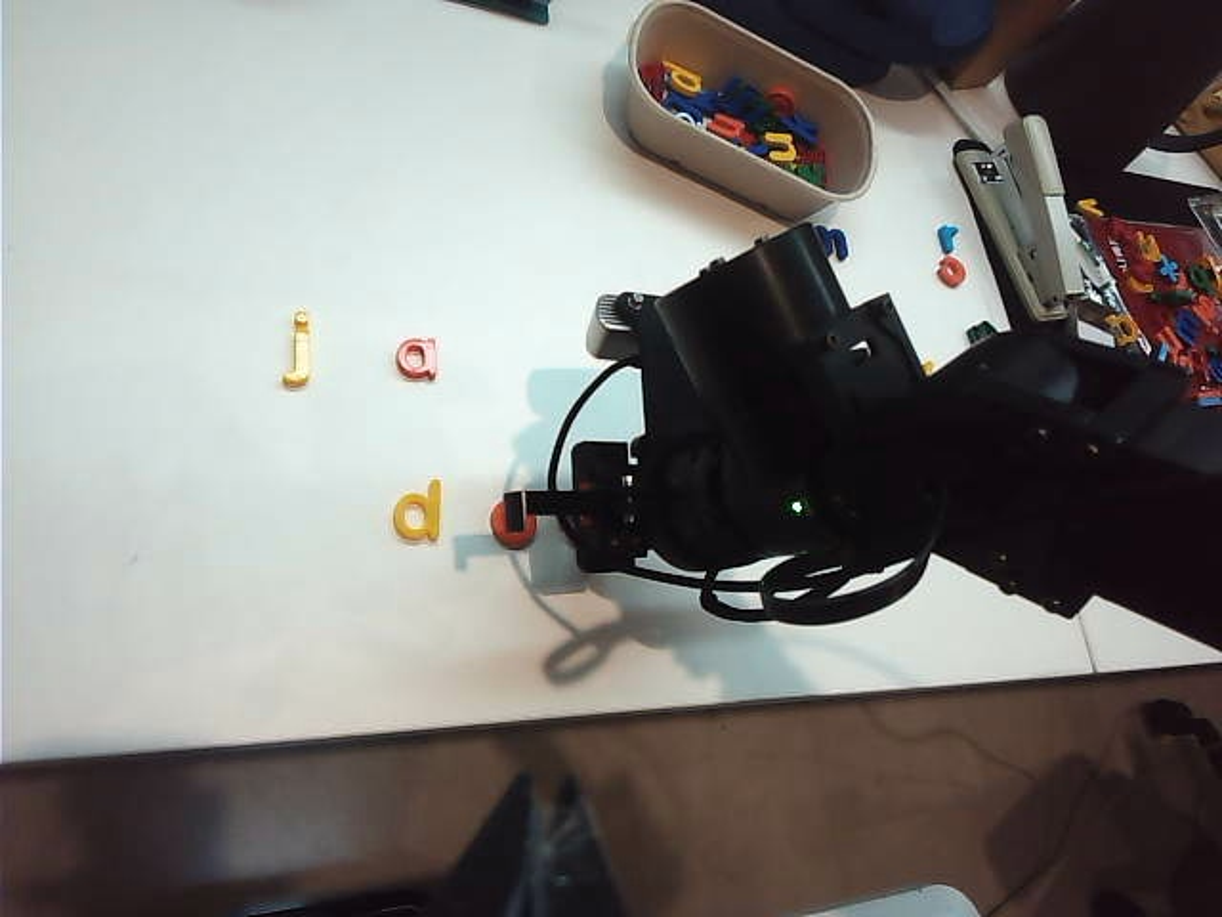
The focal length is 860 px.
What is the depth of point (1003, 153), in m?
0.704
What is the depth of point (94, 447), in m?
0.400
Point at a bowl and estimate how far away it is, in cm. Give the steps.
Pixel: (839, 182)
Endpoints: (629, 58), (870, 178)
Size in pixels = sqrt((870 - 629)**2 + (178 - 58)**2) = 269 px
Real size ~ 18.6 cm
Distance from the camera = focal length * real size / size in pixels = 860 * 18.6 / 269 = 59.5 cm
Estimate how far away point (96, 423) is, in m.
0.404
